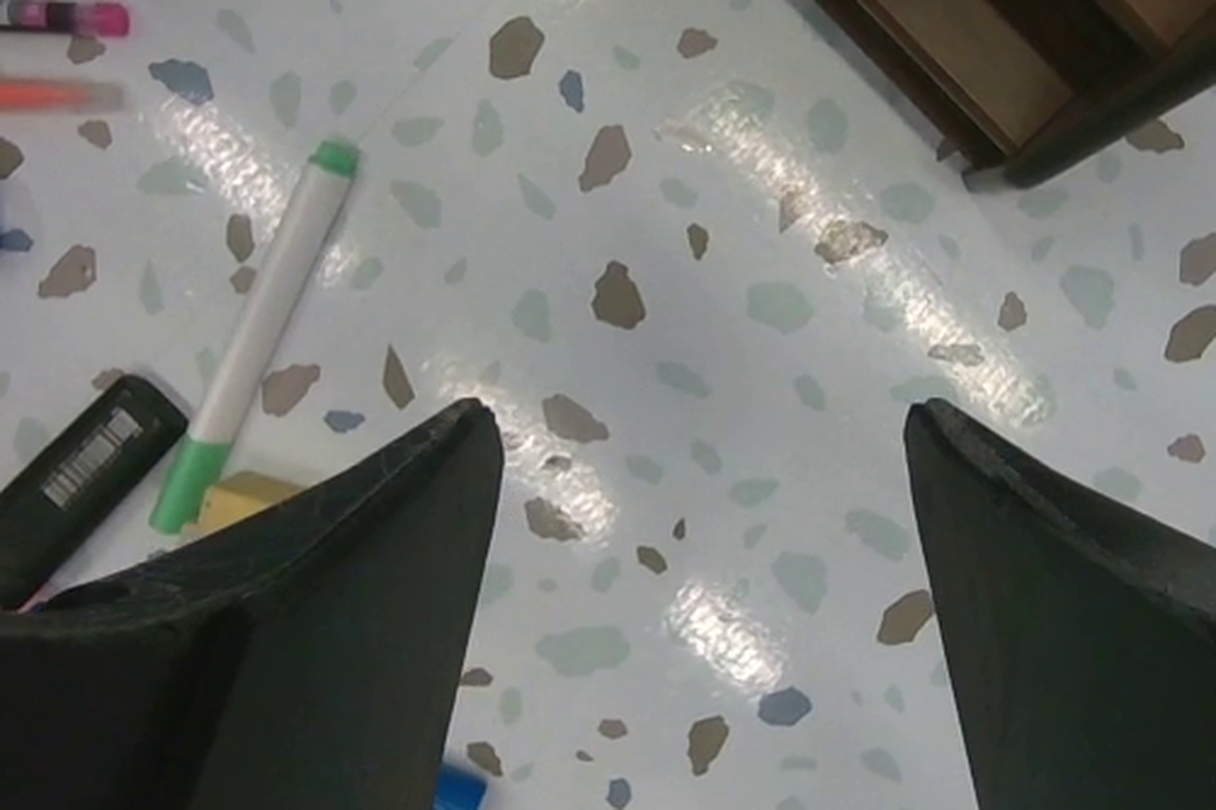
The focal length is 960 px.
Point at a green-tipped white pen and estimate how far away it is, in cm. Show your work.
Position in the image: (319, 195)
Edge pixels: (169, 532), (342, 144)
Size in the image = sqrt((342 - 169)**2 + (532 - 144)**2) = 425 px
Real size ~ 12.3 cm
Distance from the camera = focal length * real size / size in the image = 960 * 12.3 / 425 = 27.8 cm
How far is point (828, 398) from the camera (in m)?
0.28
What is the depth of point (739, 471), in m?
0.28
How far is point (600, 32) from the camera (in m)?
0.27
